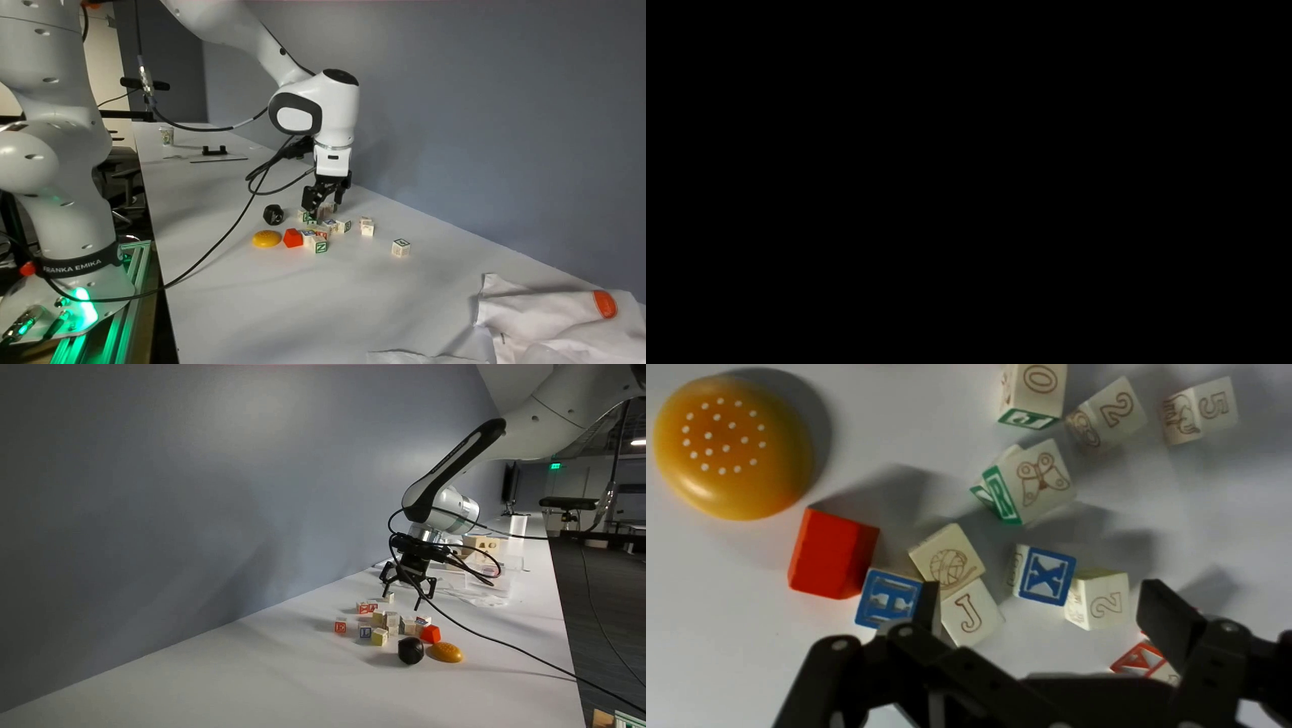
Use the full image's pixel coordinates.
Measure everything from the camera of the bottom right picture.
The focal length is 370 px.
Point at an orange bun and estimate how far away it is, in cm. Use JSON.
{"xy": [730, 448], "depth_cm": 17.7}
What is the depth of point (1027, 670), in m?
0.245
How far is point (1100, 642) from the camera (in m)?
0.256
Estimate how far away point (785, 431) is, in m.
0.187
